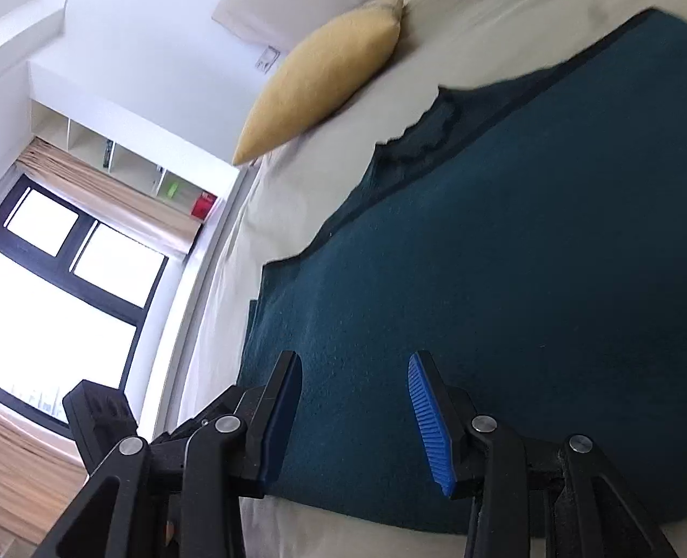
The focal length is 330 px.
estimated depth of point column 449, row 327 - 0.18 metres.
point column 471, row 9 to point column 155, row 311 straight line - 2.85 metres.
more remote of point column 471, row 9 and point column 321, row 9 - Point column 321, row 9.
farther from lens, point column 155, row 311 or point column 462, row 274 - Point column 155, row 311.
